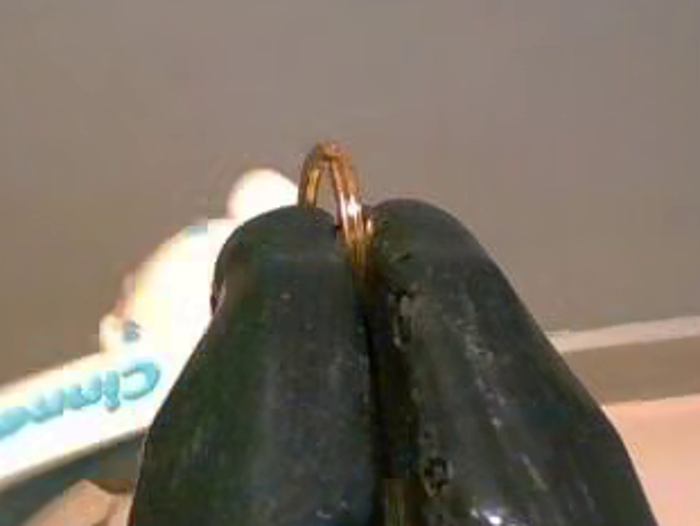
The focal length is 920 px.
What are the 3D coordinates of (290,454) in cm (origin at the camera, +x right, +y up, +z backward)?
(-0.4, -1.2, -6.0)

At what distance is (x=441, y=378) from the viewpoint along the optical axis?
6.5 centimetres

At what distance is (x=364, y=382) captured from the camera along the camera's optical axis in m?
0.068

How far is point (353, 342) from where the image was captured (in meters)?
0.070

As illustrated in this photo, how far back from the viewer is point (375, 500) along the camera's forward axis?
0.062 m

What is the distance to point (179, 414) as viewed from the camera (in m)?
0.065

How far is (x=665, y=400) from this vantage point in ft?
3.053

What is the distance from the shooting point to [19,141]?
75.6 centimetres

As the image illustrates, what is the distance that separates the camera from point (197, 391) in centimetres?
6.5

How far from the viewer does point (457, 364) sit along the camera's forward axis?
0.216ft
